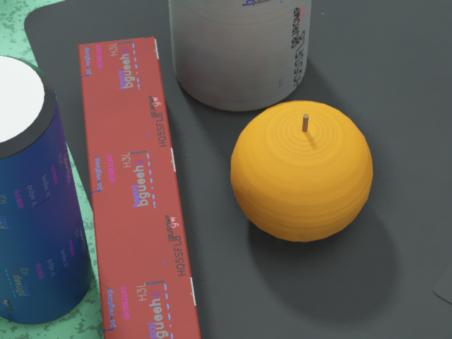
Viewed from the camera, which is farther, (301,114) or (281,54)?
(281,54)

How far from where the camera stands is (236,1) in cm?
48.8

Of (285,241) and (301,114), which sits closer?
(301,114)

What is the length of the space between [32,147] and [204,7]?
0.146m

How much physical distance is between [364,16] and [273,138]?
162 millimetres

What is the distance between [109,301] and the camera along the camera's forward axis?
441mm

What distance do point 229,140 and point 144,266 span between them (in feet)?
0.387

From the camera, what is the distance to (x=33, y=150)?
1.270ft

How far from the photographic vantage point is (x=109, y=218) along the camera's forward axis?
46.6 cm

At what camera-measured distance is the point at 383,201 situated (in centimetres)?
52.3

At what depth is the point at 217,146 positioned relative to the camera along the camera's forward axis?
54.5 centimetres

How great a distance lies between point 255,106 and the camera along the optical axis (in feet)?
1.810

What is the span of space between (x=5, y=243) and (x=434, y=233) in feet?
0.698

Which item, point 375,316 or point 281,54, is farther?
point 281,54

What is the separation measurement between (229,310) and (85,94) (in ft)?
0.418

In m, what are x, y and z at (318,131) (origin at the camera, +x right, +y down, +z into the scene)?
(0.042, -0.018, 0.471)

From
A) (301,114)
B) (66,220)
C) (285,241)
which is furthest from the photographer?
(285,241)

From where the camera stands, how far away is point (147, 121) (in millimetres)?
500

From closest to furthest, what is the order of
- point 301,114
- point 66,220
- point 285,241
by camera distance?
point 66,220
point 301,114
point 285,241

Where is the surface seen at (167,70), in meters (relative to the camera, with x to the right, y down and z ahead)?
(-0.032, -0.055, 0.577)

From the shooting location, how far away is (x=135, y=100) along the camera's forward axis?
508 mm

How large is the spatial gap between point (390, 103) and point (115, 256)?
0.190m

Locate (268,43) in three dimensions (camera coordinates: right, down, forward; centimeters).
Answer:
(2.1, -6.3, 51.5)
